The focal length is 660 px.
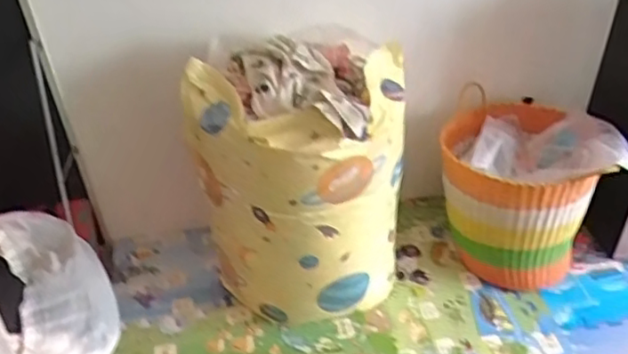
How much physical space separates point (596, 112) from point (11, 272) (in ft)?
4.73

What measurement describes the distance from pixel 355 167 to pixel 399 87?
27.9 centimetres

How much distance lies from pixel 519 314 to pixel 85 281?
111.4cm

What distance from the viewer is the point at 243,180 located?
1469mm

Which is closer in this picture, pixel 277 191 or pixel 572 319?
pixel 277 191

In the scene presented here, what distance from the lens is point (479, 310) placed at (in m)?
1.80

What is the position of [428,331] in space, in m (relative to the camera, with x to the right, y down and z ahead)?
(0.301, 0.406, 1.735)

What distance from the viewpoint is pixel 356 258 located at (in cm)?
163.3

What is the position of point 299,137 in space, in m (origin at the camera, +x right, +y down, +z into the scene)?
(-0.030, -0.082, 1.368)

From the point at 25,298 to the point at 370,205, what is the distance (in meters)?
0.77

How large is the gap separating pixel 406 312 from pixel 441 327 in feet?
0.33

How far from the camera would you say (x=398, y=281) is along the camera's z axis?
6.102 feet

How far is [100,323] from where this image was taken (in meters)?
1.38

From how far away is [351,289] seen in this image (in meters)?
1.71

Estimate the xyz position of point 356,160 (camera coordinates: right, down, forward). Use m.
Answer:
(0.089, -0.035, 1.385)

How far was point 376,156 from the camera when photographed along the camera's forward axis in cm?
141.6

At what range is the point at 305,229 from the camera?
1508mm

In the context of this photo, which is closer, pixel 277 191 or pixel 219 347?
pixel 277 191

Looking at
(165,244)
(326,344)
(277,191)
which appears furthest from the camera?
(165,244)

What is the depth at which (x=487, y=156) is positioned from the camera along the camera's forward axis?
1.74 m

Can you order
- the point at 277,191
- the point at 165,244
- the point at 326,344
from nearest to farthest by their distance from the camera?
the point at 277,191
the point at 326,344
the point at 165,244

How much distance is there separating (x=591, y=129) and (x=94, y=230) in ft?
4.59
